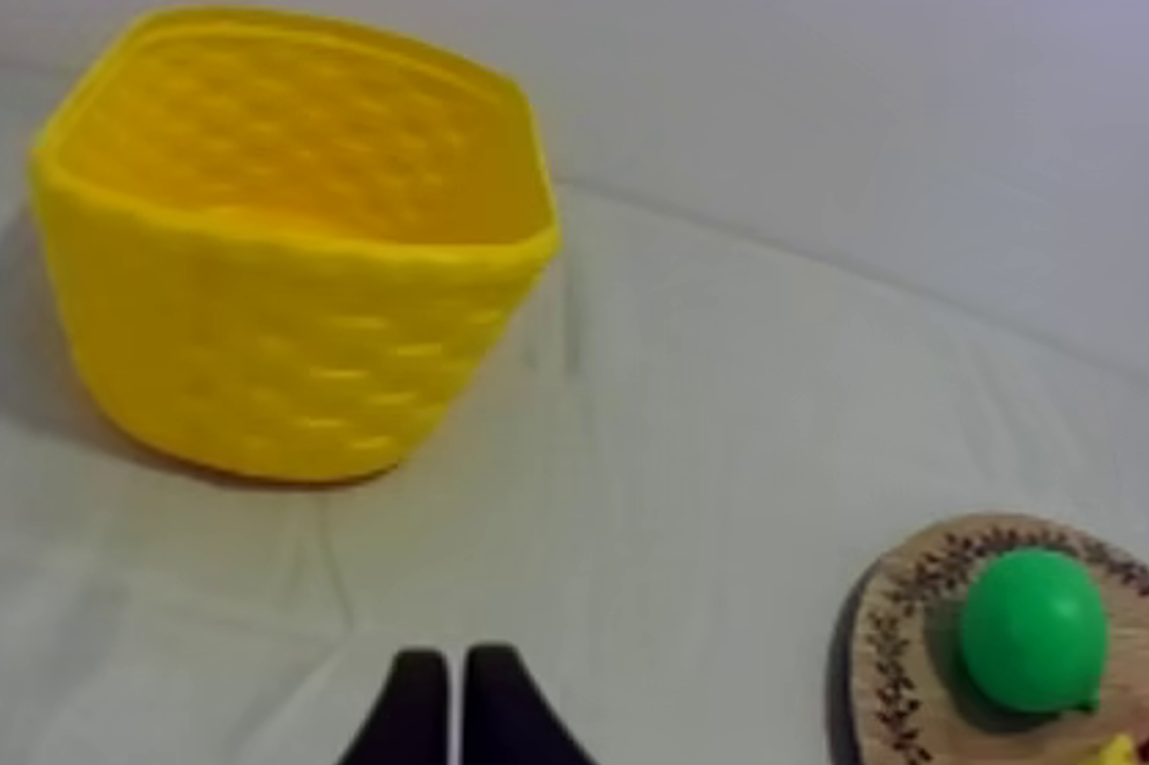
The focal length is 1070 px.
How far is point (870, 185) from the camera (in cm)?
65.8
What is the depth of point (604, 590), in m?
0.412
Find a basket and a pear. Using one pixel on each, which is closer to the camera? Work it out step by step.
Basket: pixel (286, 245), depth ≈ 32.1 cm
Pear: pixel (1032, 632), depth ≈ 37.3 cm
Comparison: 32.1 < 37.3
Closer to the camera: basket
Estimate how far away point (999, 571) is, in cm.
39.6
